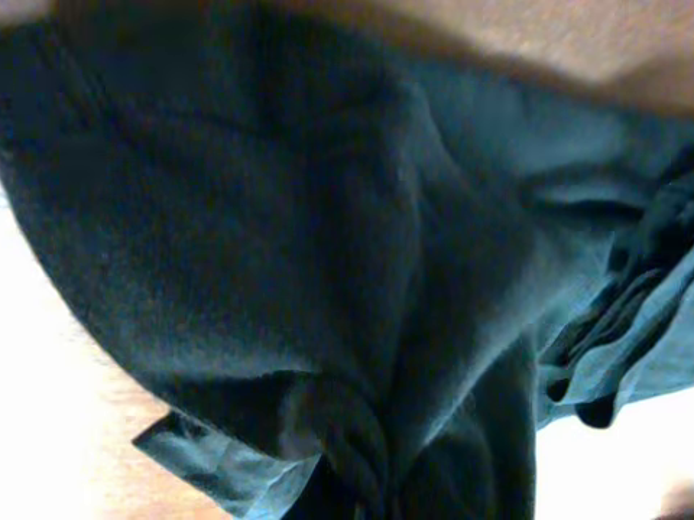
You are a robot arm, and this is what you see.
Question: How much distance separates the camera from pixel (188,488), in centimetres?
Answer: 26.9 cm.

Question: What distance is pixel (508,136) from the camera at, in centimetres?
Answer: 18.0 cm.

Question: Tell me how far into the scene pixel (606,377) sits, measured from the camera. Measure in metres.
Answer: 0.253 m.

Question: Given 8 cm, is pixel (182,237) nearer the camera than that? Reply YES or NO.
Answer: NO.

